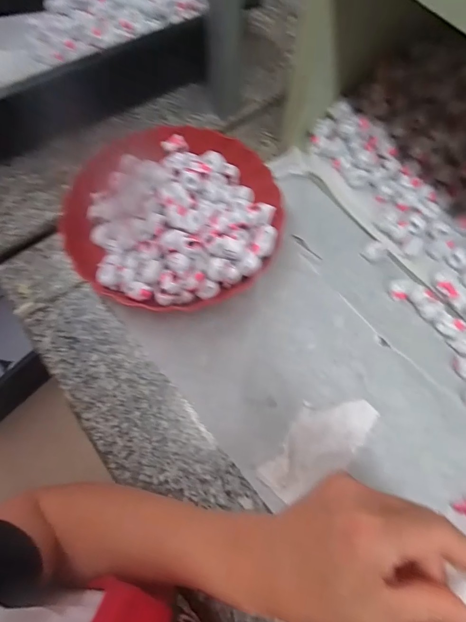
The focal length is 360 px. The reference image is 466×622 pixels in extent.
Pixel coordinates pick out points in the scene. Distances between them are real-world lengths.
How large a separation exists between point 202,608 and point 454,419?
0.300 meters

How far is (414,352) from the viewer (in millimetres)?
400

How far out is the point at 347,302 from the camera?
1.370 ft

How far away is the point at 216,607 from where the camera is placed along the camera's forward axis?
0.318 m

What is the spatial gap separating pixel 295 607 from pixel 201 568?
0.063 meters

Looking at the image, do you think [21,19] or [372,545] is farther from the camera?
[21,19]

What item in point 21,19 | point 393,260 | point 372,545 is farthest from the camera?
point 21,19

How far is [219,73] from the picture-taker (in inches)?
18.50

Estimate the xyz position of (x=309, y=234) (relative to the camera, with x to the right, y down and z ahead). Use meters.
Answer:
(0.095, -0.095, 0.448)

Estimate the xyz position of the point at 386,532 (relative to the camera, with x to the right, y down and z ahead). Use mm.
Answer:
(75, 108, 176)

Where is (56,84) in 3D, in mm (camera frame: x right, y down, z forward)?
(-214, -275, 436)

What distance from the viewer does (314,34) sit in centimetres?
36.2

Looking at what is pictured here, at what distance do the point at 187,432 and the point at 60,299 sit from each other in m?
0.214

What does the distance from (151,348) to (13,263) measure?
0.211 m

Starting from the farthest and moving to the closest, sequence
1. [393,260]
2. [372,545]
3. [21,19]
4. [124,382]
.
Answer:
[21,19]
[393,260]
[124,382]
[372,545]

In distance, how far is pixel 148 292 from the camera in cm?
39.7

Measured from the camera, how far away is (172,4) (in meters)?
0.489

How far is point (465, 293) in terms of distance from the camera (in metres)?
0.392

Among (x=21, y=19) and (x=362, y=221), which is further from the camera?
(x=21, y=19)

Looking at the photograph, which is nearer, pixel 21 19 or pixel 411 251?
pixel 411 251

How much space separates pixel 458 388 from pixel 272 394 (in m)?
0.196

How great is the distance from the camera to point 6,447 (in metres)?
1.149

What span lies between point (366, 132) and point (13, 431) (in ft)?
4.113
